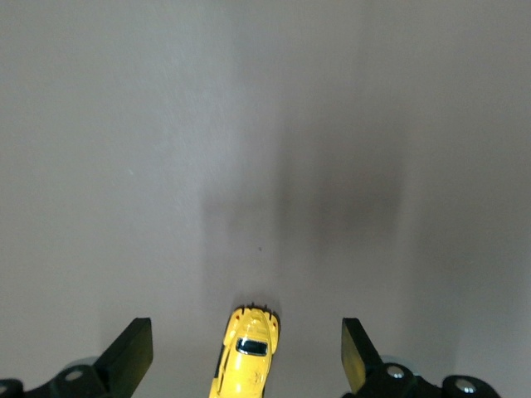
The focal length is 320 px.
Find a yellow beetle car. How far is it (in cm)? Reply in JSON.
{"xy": [246, 365], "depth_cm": 25.7}
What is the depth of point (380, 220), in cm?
28.1
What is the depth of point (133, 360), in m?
0.130
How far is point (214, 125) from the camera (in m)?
0.259
